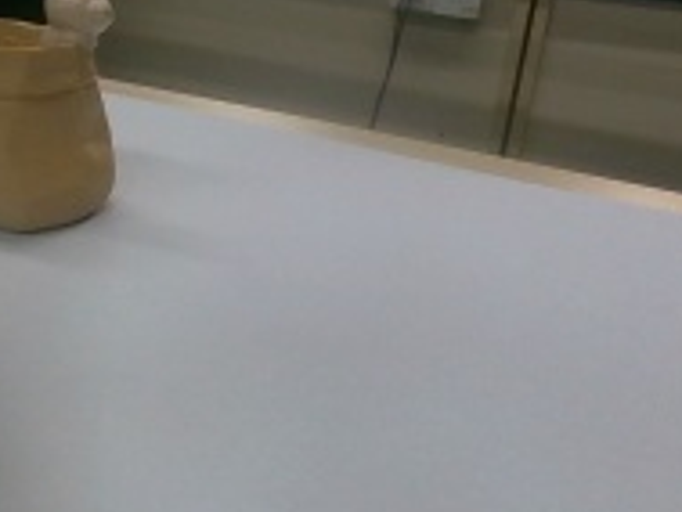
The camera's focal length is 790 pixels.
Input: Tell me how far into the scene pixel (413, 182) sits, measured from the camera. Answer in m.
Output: 0.43
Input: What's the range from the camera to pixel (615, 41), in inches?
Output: 57
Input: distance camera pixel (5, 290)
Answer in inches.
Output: 11
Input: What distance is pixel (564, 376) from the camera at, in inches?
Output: 11
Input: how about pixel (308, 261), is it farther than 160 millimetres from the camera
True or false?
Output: True
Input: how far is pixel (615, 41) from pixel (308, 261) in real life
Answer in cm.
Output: 128
